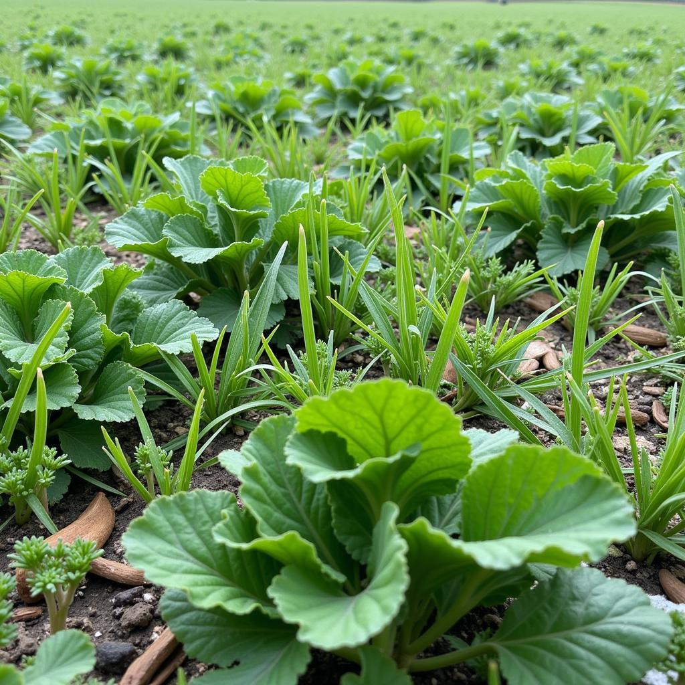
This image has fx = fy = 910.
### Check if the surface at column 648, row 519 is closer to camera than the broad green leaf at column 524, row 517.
No

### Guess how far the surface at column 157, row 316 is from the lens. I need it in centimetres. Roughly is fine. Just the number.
70

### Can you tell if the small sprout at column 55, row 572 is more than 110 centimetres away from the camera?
No

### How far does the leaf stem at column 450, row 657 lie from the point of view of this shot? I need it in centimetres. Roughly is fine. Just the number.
50

